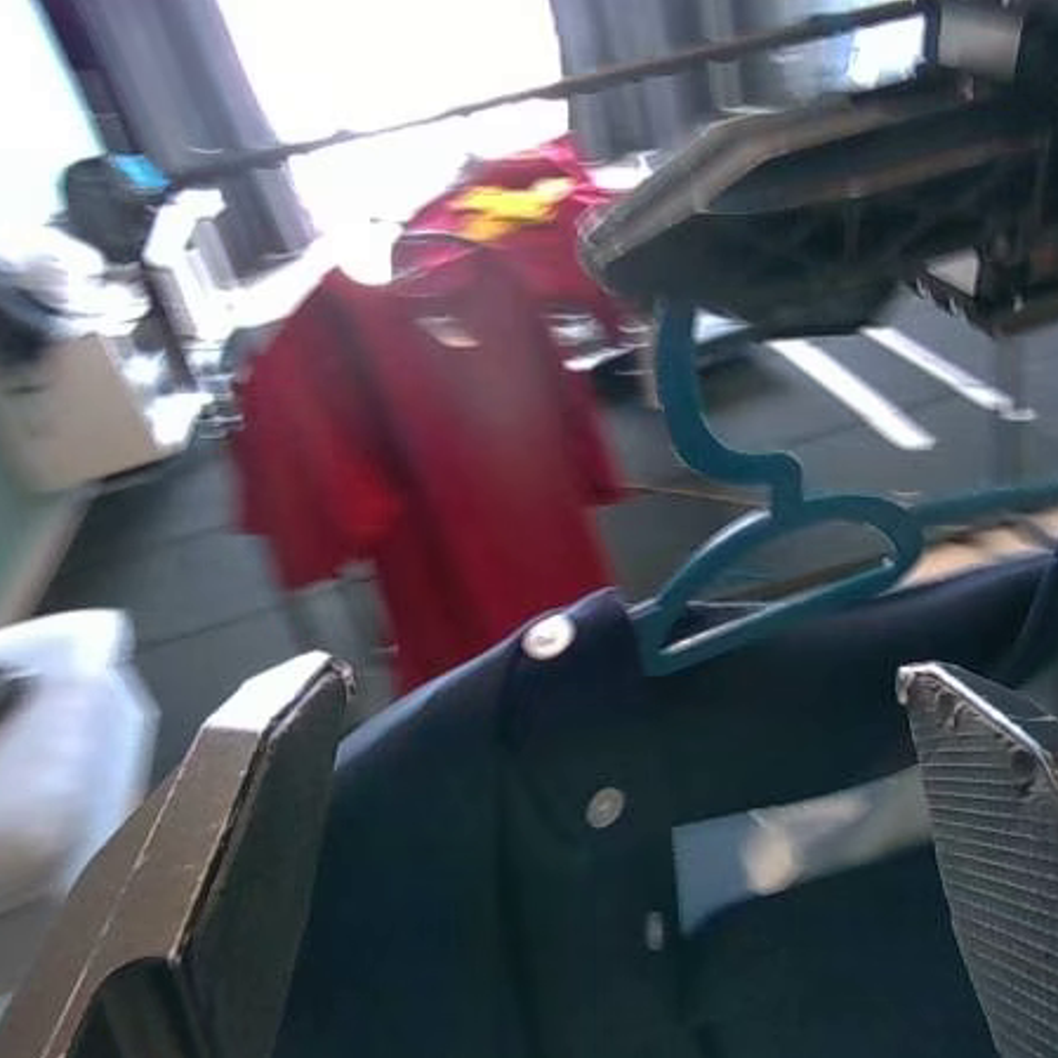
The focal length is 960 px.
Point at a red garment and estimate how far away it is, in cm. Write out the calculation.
Pixel: (446, 463)
Endpoints: (268, 537), (569, 375)
Size in the image = √((569 - 268)² + (537 - 375)²) = 342 px
Real size ≈ 34.1 cm
Depth = focal length · real size / size in the image = 960 · 34.1 / 342 = 95.7 cm
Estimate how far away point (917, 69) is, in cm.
14.8
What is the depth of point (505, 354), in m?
0.953
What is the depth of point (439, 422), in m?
0.922
